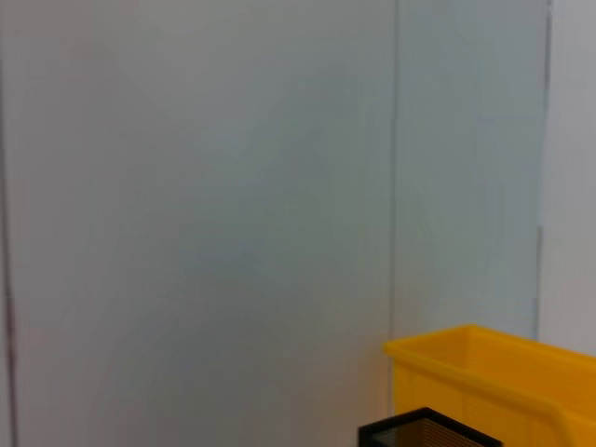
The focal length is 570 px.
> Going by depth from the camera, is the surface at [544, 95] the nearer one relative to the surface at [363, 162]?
No.
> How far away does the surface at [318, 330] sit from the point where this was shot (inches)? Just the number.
22.1
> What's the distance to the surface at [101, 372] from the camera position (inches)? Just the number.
16.3
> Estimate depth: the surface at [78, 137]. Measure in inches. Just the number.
15.4
